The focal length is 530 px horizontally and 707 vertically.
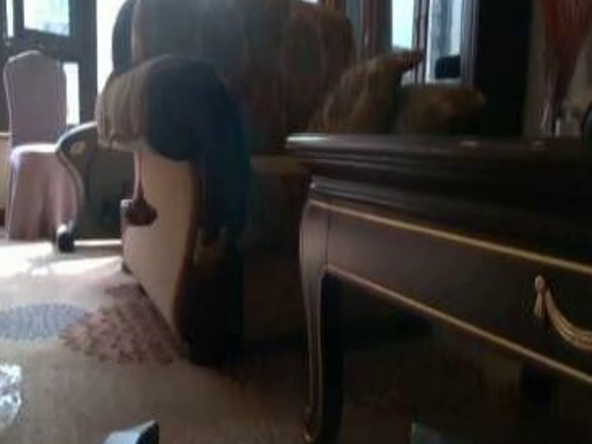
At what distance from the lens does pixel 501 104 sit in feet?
10.14

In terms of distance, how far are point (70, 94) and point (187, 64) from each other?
2647mm

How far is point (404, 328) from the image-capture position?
1.87 m

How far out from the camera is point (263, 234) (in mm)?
1541

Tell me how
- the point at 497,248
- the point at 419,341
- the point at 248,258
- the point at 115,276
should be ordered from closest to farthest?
1. the point at 497,248
2. the point at 248,258
3. the point at 419,341
4. the point at 115,276

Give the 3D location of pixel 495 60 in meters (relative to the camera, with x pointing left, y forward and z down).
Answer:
(-1.098, 3.070, -0.665)

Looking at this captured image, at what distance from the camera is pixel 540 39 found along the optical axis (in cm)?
309.8

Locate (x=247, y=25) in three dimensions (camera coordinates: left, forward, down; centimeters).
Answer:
(20.2, 216.7, -59.4)

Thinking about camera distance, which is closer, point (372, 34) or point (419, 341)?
point (419, 341)

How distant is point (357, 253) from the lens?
1018mm

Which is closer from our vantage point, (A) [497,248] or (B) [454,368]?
(A) [497,248]

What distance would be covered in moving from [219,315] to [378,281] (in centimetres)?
68.7

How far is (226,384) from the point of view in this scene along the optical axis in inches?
55.28

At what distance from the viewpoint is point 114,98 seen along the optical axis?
5.697 feet

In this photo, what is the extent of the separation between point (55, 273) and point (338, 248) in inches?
69.02

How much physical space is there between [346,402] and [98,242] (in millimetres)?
2095

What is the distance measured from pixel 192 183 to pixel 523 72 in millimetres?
2326

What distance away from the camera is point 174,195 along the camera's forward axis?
1603 mm

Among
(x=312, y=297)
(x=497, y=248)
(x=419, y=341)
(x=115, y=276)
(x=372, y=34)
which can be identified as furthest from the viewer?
(x=372, y=34)

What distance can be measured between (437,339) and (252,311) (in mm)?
672

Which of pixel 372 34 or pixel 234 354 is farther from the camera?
pixel 372 34

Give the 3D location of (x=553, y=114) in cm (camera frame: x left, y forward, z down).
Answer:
(-135.9, 294.0, -42.2)

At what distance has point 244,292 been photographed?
1567mm
